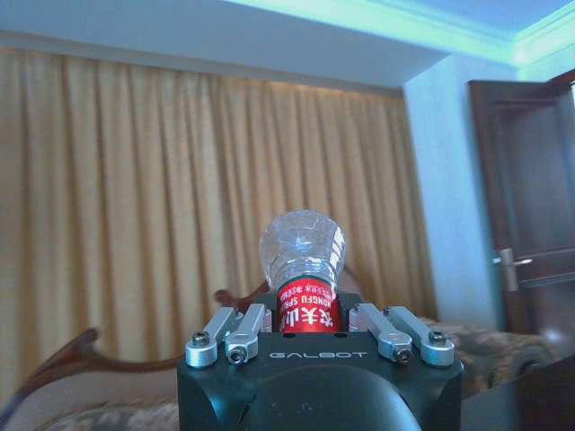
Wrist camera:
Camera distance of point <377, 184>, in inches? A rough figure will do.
114 inches

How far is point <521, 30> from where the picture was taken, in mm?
2435 millimeters

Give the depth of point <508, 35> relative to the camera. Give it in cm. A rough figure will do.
245 centimeters

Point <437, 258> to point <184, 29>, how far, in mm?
2057 millimeters

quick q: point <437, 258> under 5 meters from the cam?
yes

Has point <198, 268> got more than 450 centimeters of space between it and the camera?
no

